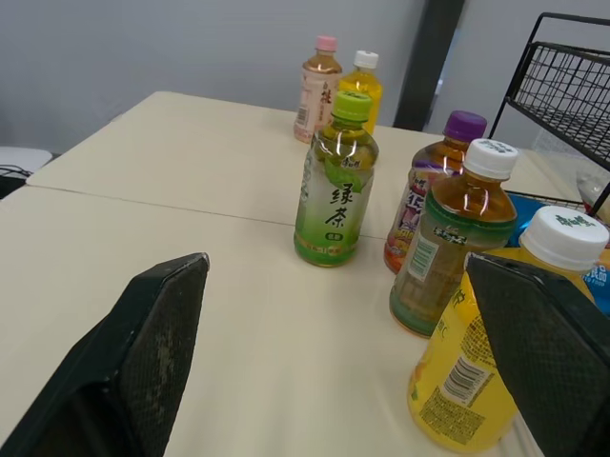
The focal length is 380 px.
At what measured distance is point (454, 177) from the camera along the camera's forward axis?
25.8 centimetres

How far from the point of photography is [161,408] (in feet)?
0.227

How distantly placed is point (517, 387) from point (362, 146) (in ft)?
0.804

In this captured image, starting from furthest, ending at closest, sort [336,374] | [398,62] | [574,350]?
[398,62], [336,374], [574,350]

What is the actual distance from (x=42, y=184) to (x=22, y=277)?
158mm

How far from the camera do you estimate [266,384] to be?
252mm

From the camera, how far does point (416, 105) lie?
2.821 ft

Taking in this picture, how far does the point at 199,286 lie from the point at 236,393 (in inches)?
6.98

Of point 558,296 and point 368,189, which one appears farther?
point 368,189

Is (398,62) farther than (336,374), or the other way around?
(398,62)

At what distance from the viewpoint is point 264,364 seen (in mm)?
265

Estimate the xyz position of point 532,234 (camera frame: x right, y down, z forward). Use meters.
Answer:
(0.105, 0.003, 0.172)

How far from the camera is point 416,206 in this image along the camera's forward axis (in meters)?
0.323

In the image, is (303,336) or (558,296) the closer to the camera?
(558,296)

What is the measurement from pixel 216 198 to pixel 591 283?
361 mm

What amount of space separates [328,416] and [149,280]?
0.202 m

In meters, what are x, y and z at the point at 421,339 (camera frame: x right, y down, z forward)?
(0.093, 0.089, 0.300)

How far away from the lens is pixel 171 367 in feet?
0.242

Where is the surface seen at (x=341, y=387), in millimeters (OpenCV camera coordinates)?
(24, 110, 257)

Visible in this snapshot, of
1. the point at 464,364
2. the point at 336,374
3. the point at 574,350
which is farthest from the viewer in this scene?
the point at 336,374

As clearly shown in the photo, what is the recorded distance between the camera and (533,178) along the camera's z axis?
61.2 cm

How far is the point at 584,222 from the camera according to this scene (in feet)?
0.558

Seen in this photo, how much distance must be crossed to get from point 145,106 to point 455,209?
0.591 metres
